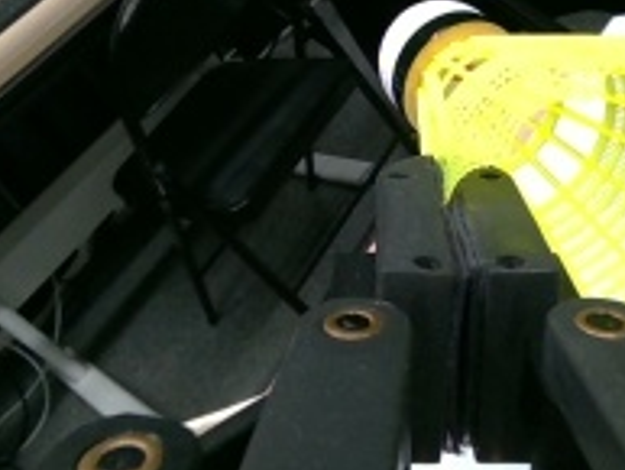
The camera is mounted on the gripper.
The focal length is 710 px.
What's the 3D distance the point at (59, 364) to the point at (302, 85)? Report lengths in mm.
882 mm

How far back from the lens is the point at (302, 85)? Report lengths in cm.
131.5 cm

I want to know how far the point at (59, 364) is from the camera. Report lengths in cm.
168.8 cm

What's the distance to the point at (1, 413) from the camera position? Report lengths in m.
1.818 m

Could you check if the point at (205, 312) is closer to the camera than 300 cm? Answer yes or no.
yes

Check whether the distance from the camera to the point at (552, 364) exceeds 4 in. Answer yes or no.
no

